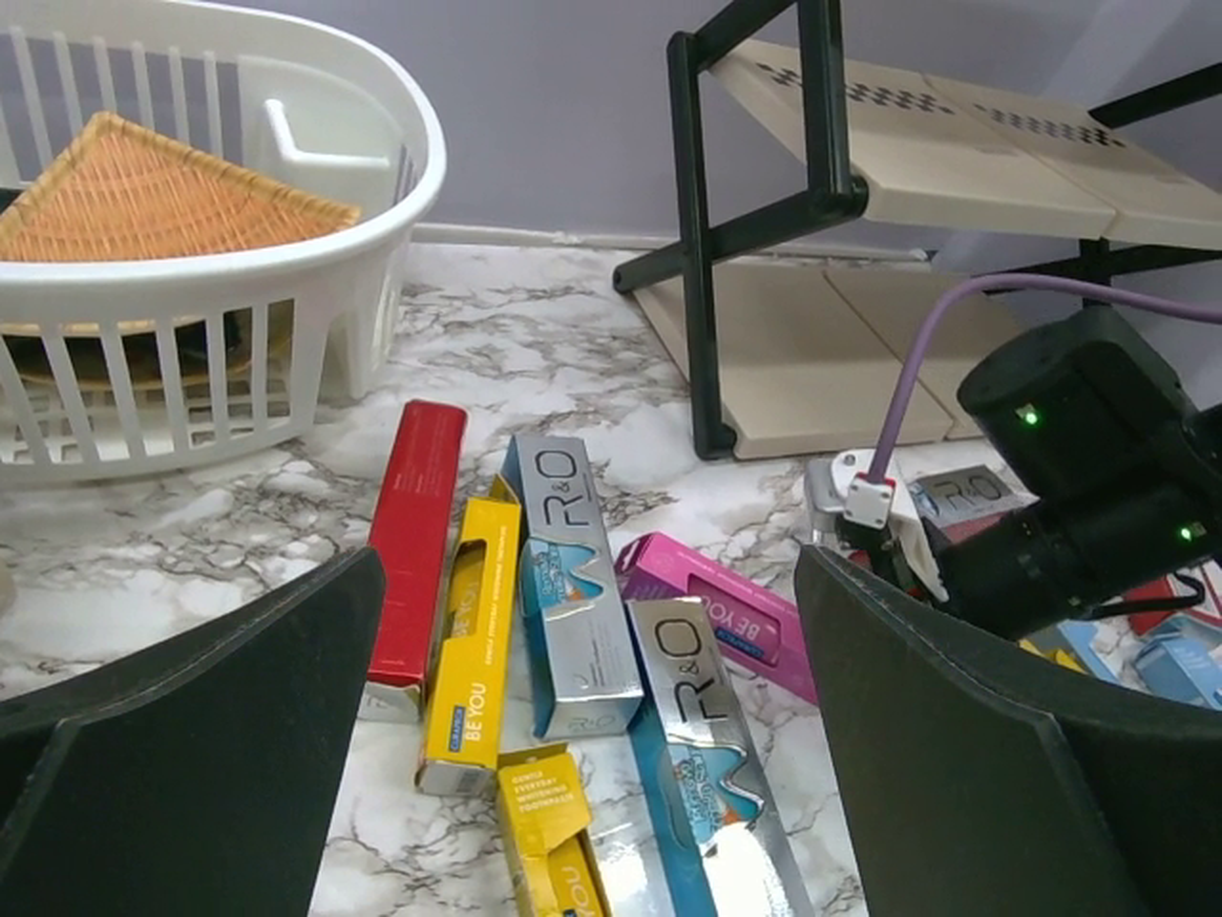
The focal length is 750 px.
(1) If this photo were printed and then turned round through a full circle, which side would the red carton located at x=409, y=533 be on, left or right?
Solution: left
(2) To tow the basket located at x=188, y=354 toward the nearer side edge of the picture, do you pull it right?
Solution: no
